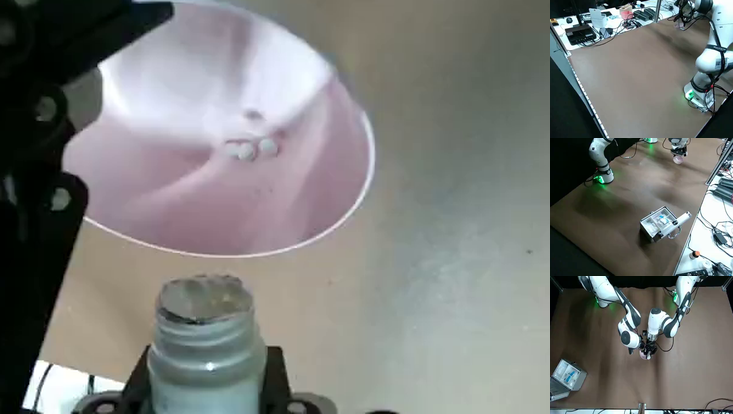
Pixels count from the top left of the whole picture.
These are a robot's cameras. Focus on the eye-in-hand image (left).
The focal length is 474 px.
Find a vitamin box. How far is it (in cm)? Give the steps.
Location: (207, 386)
Opposite edges: (151, 388), (262, 388)
Size in pixels = 262 − 151 = 111 px
Actual size ≈ 2.8 cm
Distance = focal length × actual size ÷ size in pixels = 474 × 2.8 ÷ 111 = 12.0 cm
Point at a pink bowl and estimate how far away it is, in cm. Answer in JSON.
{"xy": [220, 135], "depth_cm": 22.3}
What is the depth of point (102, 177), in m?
0.217
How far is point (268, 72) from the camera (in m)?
0.195
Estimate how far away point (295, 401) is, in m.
0.110
